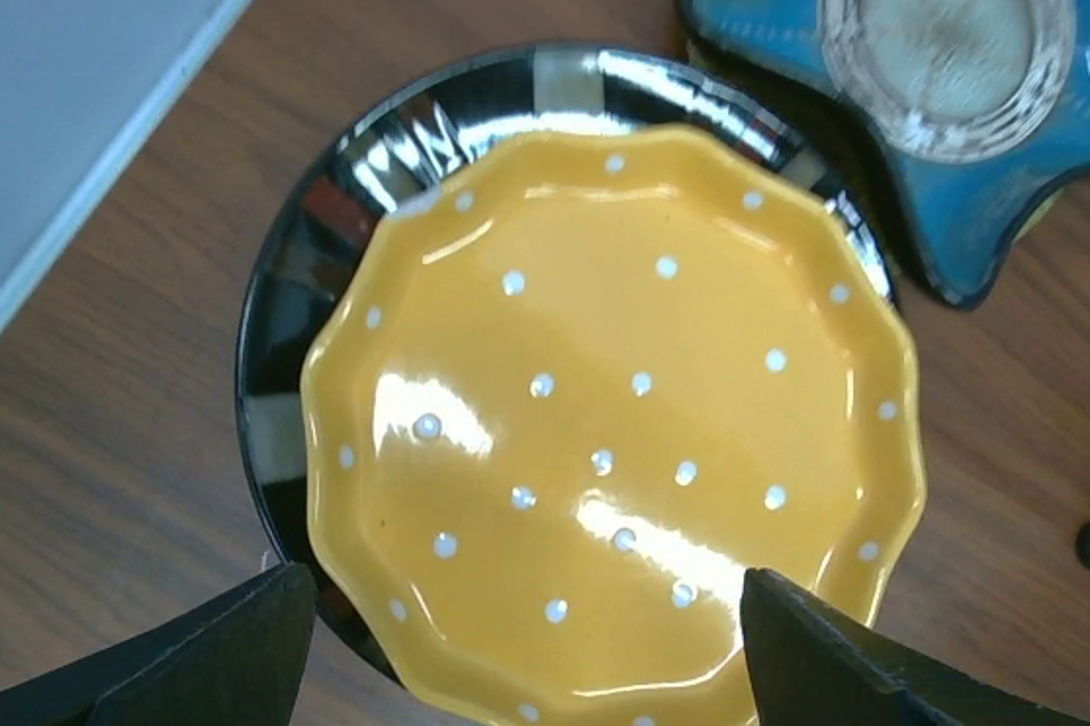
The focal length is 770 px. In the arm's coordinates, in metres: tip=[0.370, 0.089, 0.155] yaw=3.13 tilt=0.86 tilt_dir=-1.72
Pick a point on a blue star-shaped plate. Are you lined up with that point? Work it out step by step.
Blue star-shaped plate: at (993, 90)
Where the gripper would land if lowered straight down: (490, 540)
Gap right in the image ≈ 0.191 m
Gap up in the image ≈ 0.168 m
Image right, in the arm's axes = (cos(yaw), sin(yaw)) = (cos(3.13), sin(3.13)) = (-1.000, 0.012)
Image up, in the arm's axes = (-sin(yaw), cos(yaw)) = (-0.012, -1.000)
Move = gap right · image right + gap up · image up = 0.191 · (-1.000, 0.012) + 0.168 · (-0.012, -1.000) = (-0.193, -0.166) m
Target = tip + move = (0.370, 0.089) + (-0.193, -0.166) = (0.177, -0.077) m
Distance to move = √((-0.193)² + (-0.166)²) = 0.255 m
Lined up (within 0.02 m)? 0.255 ≥ 0.02, so no
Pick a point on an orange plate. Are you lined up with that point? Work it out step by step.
Orange plate: at (609, 374)
Where the gripper would land if lowered straight down: (490, 540)
Gap right in the image ≈ 0.037 m
Gap up in the image ≈ 0.052 m
Image right, in the arm's axes = (cos(yaw), sin(yaw)) = (cos(3.13), sin(3.13)) = (-1.000, 0.012)
Image up, in the arm's axes = (-sin(yaw), cos(yaw)) = (-0.012, -1.000)
Move = gap right · image right + gap up · image up = 0.037 · (-1.000, 0.012) + 0.052 · (-0.012, -1.000) = (-0.038, -0.052) m
Target = tip + move = (0.370, 0.089) + (-0.038, -0.052) = (0.332, 0.037) m
Distance to move = √((-0.038)² + (-0.052)²) = 0.064 m
Lined up (within 0.02 m)? 0.064 ≥ 0.02, so no
